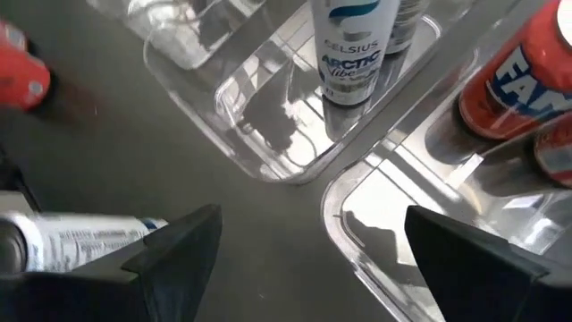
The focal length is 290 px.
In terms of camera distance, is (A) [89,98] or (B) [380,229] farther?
(A) [89,98]

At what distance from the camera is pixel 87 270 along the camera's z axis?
5.8 cm

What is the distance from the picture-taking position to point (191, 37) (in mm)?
349

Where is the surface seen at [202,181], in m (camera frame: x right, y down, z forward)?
(-0.090, 0.019, 0.308)

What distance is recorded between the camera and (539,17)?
17.2cm

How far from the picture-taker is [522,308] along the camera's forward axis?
60 mm

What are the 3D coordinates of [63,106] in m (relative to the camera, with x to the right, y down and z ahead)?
(-0.280, -0.070, 0.358)

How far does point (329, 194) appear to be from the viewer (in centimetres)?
28.4

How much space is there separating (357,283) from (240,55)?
10.61 inches

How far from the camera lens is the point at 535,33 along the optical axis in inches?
6.73

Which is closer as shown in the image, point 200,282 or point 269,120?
point 200,282

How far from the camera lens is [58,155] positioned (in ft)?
1.126

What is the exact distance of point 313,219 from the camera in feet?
0.924

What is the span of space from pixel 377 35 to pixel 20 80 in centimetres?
38.9

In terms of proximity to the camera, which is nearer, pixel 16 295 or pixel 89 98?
pixel 16 295

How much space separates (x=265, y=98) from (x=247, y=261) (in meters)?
0.170

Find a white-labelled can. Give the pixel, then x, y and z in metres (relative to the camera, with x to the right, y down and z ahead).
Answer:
(80, 237), at (-0.131, 0.047, 0.182)

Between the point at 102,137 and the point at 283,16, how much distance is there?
0.839ft
